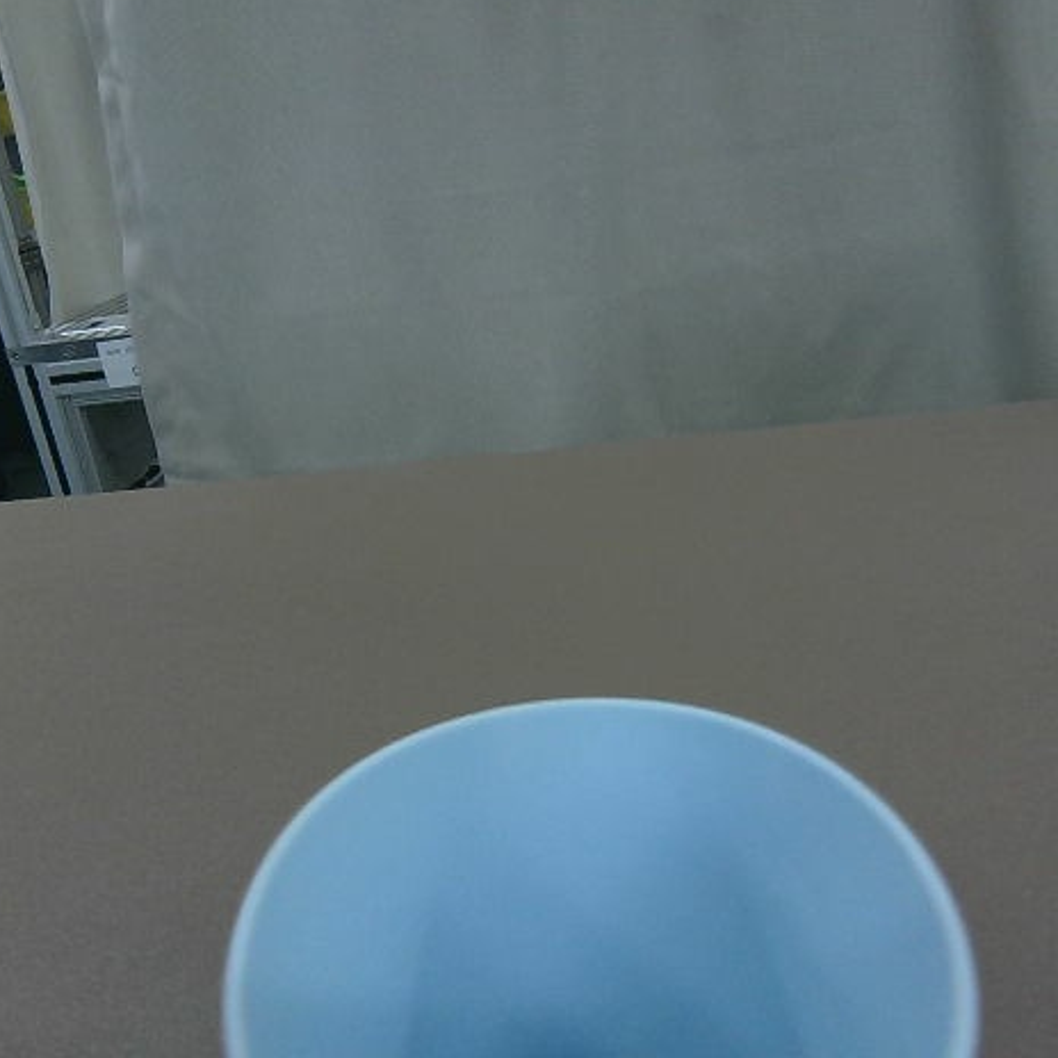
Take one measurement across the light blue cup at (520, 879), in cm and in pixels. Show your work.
True size ≈ 8.8 cm
Edges: (256, 879), (940, 879)
Size in the image = 940 - 256 = 684 px
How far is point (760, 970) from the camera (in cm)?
16.4
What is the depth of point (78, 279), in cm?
125.3
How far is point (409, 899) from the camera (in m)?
0.164
